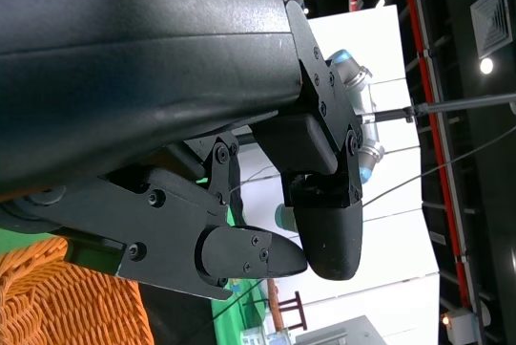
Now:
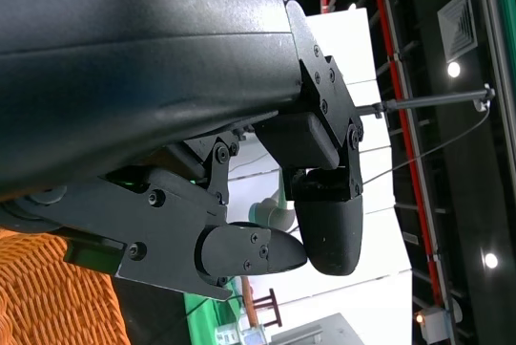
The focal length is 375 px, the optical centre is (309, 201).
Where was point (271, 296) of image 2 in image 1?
[296, 299]
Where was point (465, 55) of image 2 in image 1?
[499, 51]
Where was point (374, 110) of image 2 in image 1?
[405, 114]
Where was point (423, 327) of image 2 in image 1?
[449, 329]
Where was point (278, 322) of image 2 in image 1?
[303, 325]
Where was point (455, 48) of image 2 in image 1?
[488, 43]
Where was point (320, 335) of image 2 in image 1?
[345, 339]
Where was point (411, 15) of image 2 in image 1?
[442, 10]
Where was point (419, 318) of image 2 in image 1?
[445, 320]
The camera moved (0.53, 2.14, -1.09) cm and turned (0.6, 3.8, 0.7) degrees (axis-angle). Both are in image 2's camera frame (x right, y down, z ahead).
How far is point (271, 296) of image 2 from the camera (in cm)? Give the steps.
In image 1: (296, 299)
Lens distortion: small
Without the rotation = (296, 299) rotated by (-0.6, -3.8, -0.7) degrees = (272, 304)
Parallax in y = 304 − 296 = 8 px, too small to triangulate
Depth ≈ 123.1 cm
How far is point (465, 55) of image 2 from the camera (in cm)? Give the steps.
In image 1: (499, 51)
Lens distortion: small
Without the rotation = (499, 51) rotated by (-0.6, -3.8, -0.7) degrees = (466, 58)
Parallax in y = 58 − 55 = 3 px, too small to triangulate
Depth ≈ 287.4 cm
